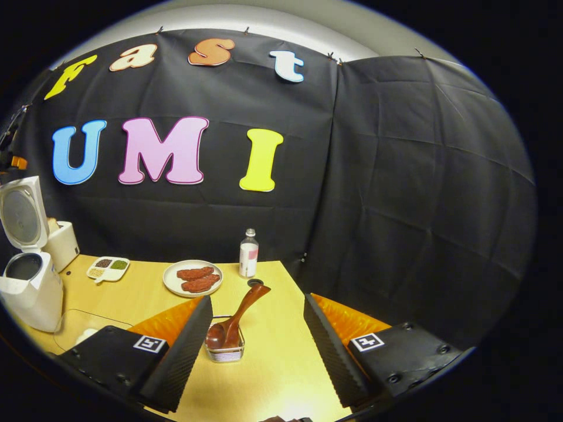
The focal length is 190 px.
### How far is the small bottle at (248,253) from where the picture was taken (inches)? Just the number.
23.1

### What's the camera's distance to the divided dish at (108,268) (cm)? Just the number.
41.4

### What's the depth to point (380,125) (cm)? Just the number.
69.9

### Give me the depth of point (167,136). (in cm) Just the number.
55.7

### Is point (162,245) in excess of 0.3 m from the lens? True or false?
true

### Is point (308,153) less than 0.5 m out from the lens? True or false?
false

